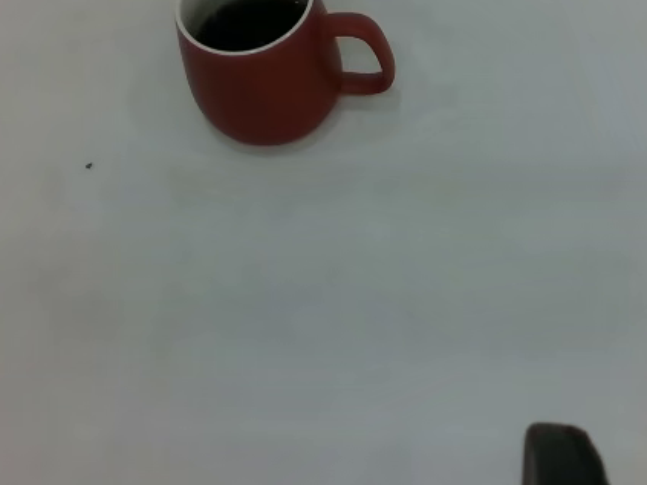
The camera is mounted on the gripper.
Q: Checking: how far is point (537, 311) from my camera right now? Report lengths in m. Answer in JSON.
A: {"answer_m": 0.496}
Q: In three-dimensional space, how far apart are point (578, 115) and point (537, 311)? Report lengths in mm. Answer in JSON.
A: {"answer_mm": 130}
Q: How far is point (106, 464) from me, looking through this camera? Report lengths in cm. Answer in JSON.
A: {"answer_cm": 48.6}
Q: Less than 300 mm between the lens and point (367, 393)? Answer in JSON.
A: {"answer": false}
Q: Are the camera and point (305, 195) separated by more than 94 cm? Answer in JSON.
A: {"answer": false}
